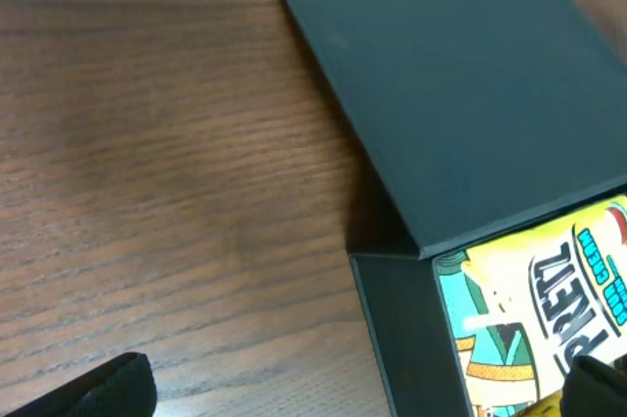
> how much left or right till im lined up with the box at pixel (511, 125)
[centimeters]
Looks like 8.0 centimeters right.
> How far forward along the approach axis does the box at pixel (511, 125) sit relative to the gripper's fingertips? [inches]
Approximately 6.1 inches.
